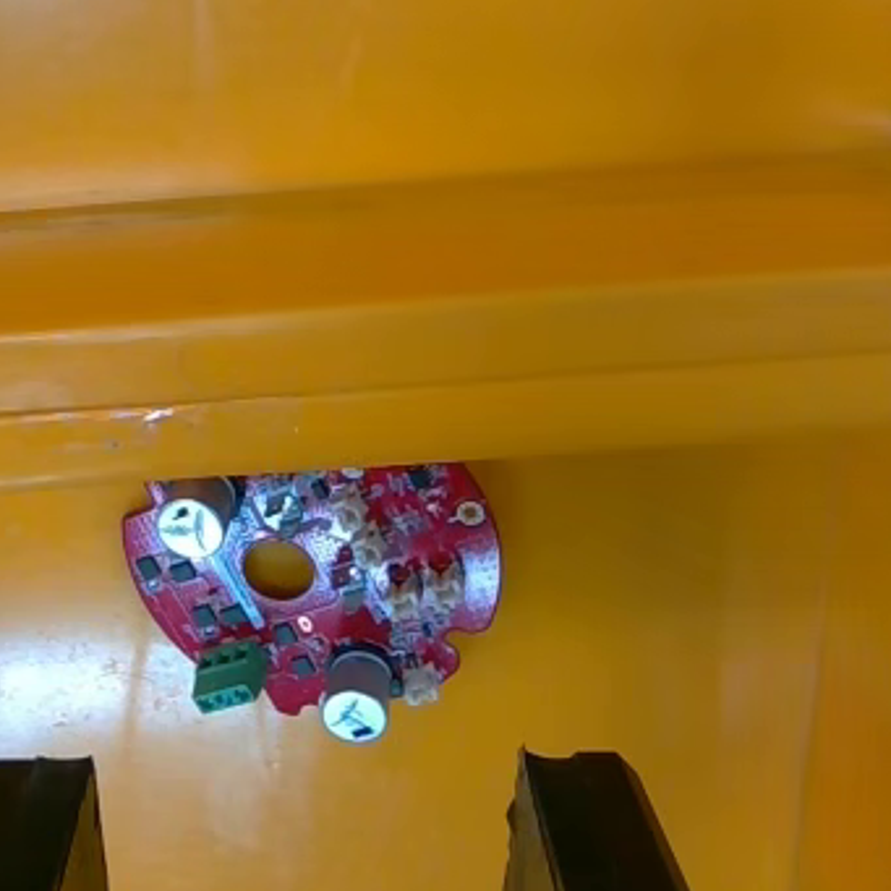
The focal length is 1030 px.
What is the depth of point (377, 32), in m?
0.22
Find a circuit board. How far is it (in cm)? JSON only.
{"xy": [393, 565], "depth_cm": 24.0}
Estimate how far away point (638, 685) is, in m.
0.27
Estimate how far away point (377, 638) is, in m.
0.25
